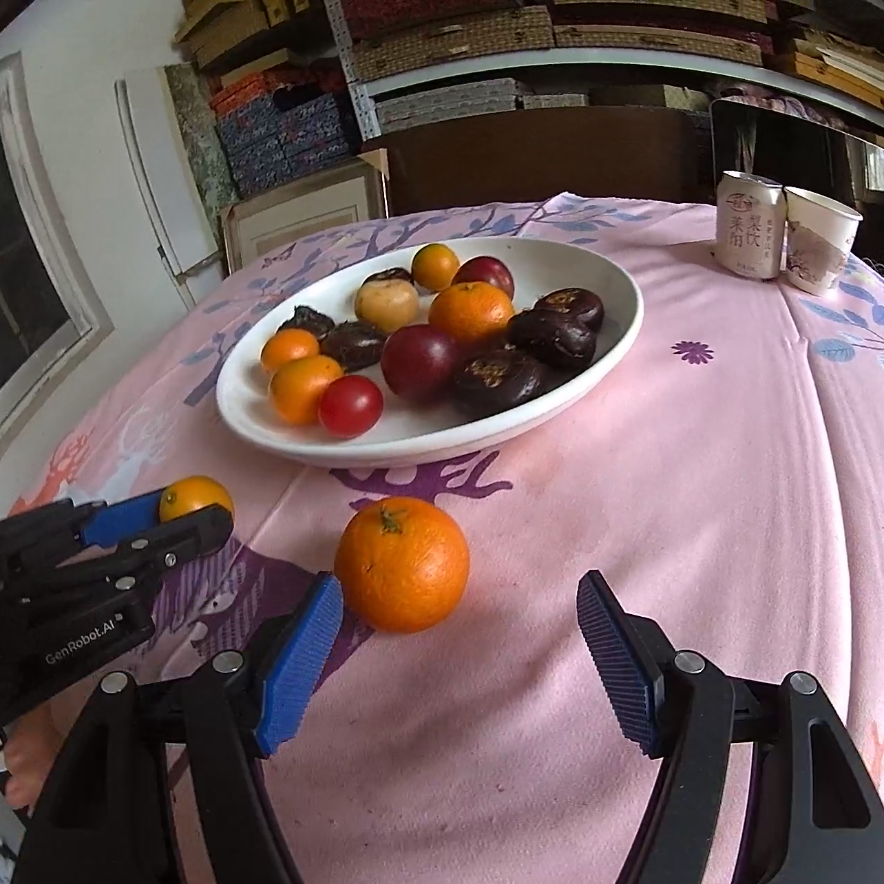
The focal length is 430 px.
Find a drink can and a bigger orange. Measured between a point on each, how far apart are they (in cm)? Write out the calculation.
Drink can: at (751, 203), depth ≈ 22.7 cm
Bigger orange: at (403, 554), depth ≈ 12.3 cm
Offset across the image ≈ 34.1 cm
Depth offset = 22.7 - 12.3 = 10.4 cm
Total distance = sqrt(offset across the image^2 + depth offset^2) = sqrt(34.1^2 + 10.4^2) = 35.7 cm
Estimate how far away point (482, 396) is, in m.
0.171
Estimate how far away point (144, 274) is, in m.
0.965
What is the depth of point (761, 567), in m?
0.125
